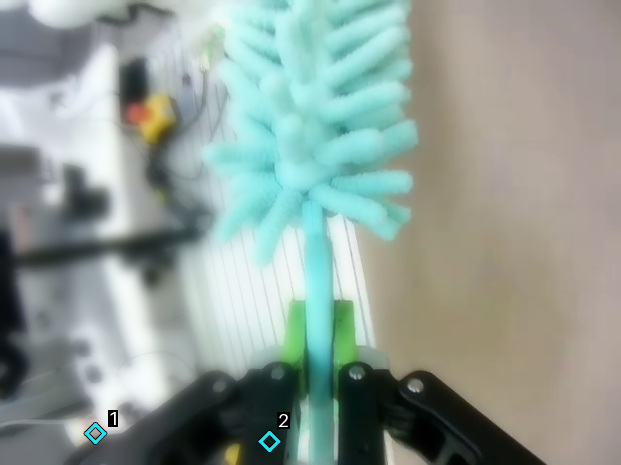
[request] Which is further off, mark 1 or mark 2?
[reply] mark 1
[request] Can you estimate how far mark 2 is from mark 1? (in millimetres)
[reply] 1112
